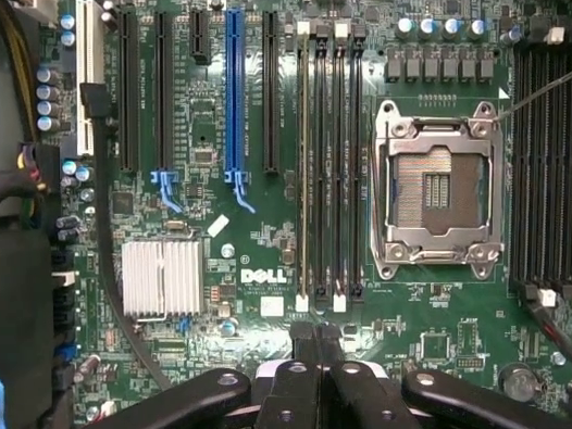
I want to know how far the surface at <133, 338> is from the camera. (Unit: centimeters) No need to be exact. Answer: ~25 cm
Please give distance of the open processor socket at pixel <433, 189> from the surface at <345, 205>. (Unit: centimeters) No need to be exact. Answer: ~5 cm
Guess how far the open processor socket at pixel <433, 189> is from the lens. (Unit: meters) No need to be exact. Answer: ~0.25 m
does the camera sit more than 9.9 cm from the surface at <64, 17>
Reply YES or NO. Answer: YES
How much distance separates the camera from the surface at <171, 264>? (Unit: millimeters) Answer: ~247 mm
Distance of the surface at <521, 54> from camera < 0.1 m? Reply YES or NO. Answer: NO
